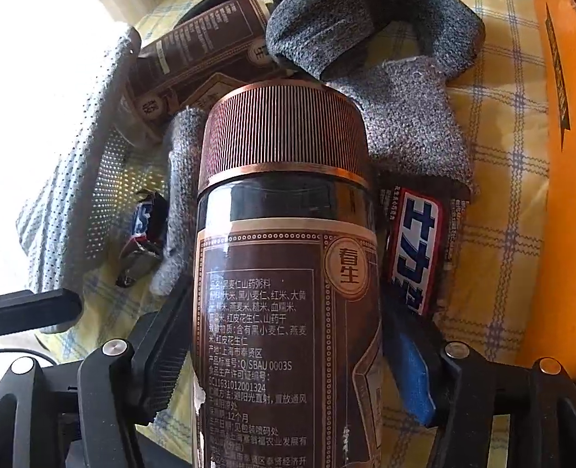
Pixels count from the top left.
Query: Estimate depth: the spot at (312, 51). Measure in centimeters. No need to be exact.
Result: 14cm
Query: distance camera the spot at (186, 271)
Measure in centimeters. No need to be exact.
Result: 13cm
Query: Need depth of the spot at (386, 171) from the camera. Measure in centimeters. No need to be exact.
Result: 15cm
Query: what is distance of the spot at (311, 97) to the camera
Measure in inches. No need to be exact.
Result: 4in
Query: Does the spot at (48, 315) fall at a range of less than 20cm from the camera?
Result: yep
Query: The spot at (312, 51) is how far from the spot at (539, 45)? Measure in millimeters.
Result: 183mm
